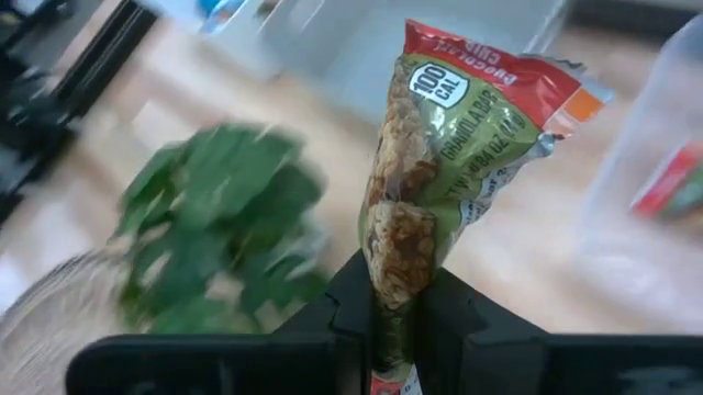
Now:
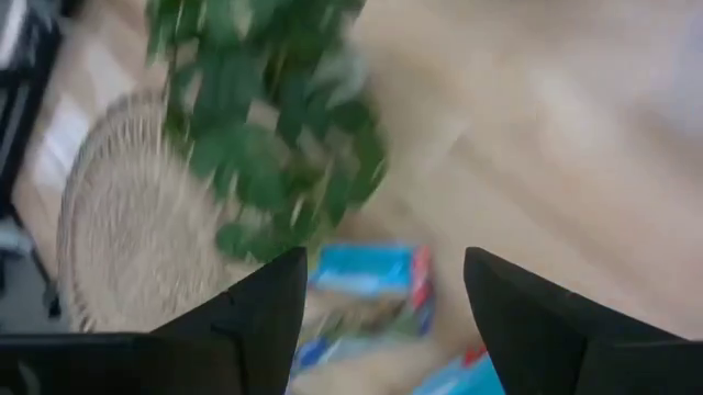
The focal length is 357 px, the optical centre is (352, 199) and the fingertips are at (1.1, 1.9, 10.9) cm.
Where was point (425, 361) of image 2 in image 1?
out of view
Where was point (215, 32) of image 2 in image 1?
[188, 216]
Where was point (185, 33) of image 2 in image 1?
[157, 217]
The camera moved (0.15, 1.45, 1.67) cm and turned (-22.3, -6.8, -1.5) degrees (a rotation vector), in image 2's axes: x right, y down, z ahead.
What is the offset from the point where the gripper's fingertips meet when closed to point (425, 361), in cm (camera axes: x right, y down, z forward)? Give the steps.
Match in image 1: out of view, so can't triangulate
Depth ≈ 25.4 cm
Right of the camera ≈ 5.3 cm
Down from the camera ≈ 11.7 cm
From the fingertips = (right, down, depth) − fingertips = (5.3, 11.7, 25.4) − (1.1, 1.9, 10.9) = (4.2, 9.8, 14.5) cm
Would closing now pinch that exact spot? no
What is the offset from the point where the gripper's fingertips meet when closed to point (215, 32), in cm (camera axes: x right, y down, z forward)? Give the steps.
Match in image 1: (188, 216)
Lens distortion: small, but the parallax is too slight for a reliable depth
Depth ≈ 18.4 cm
Right of the camera = (x − centre x) × depth / focal length = (215 − 352) × 18.4 / 357 = -7.1 cm
Down from the camera = (y − centre y) × depth / focal length = (32 − 199) × 18.4 / 357 = -8.6 cm
From the fingertips = (right, down, depth) − fingertips = (-7.1, -8.6, 18.4) − (1.1, 1.9, 10.9) = (-8.2, -10.5, 7.5) cm
Would closing now pinch that exact spot? no
